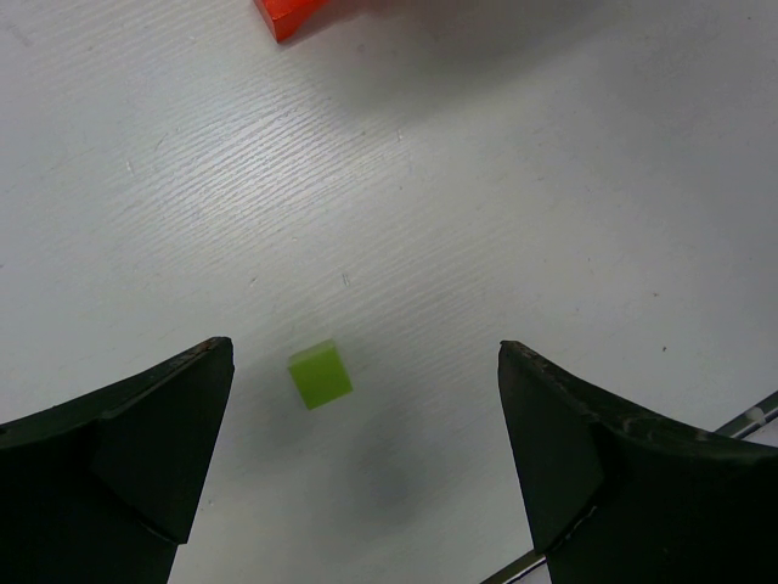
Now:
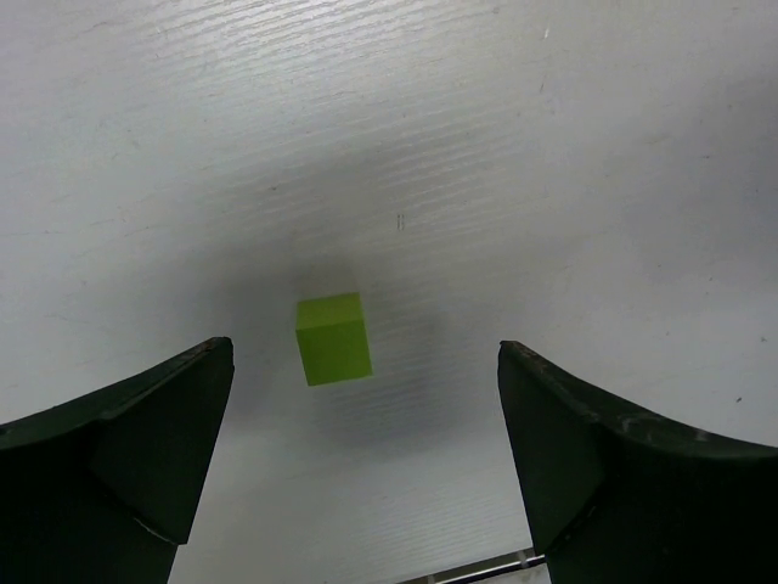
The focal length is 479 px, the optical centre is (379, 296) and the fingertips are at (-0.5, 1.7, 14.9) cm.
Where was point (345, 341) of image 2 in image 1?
[327, 366]
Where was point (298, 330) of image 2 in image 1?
[290, 367]
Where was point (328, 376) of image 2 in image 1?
[321, 399]
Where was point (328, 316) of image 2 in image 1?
[311, 354]
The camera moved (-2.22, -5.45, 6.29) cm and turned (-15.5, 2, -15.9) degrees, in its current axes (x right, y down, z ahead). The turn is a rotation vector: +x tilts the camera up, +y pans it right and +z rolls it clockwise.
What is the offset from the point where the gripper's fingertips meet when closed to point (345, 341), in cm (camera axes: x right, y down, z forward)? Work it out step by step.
Same point in image 1: (327, 366)
Lens distortion: small
Without the rotation = (327, 366) rotated by (15.5, -2, 15.9) degrees = (311, 218)
Shift in y = 218 - 341 = -123 px
Pixels from centre = 218 - 296 = -78 px
Depth = (focal length * move down - pixels from centre * move ahead) / shift = (479 * (-5.45) - (-78) * 6.29) / (-123) = (-2610.55 - (-490.62)) / (-123) = -2119.93 / (-123) = 17.2 cm
Right of the camera = (x - centre x) * depth / focal length = (345 - 379) * 17.2 / 479 = -1.2 cm
Down from the camera = (y - centre y) * depth / focal length = (341 - 296) * 17.2 / 479 = 1.6 cm
From the fingertips = (right, down, depth) - fingertips = (-1.2, 1.6, 17.2) - (-0.5, 1.7, 14.9) = (-0.7, -0.1, 2.3) cm
Is that point where the fingertips would close? maybe
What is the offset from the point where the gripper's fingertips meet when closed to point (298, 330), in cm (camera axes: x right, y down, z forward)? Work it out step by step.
Same point in image 1: (290, 367)
Lens distortion: small
Without the rotation = (290, 367) rotated by (15.5, -2, 15.9) degrees = (274, 208)
Shift in y = 208 - 330 = -122 px
Pixels from centre = 208 - 296 = -88 px
Depth = (focal length * move down - pixels from centre * move ahead) / shift = (479 * (-5.45) - (-88) * 6.29) / (-122) = (-2610.55 - (-553.52)) / (-122) = -2057.03 / (-122) = 16.9 cm
Right of the camera = (x - centre x) * depth / focal length = (298 - 379) * 16.9 / 479 = -2.9 cm
Down from the camera = (y - centre y) * depth / focal length = (330 - 296) * 16.9 / 479 = 1.2 cm
From the fingertips = (right, down, depth) - fingertips = (-2.9, 1.2, 16.9) - (-0.5, 1.7, 14.9) = (-2.4, -0.5, 2.0) cm
Is that point where the fingertips would close? no
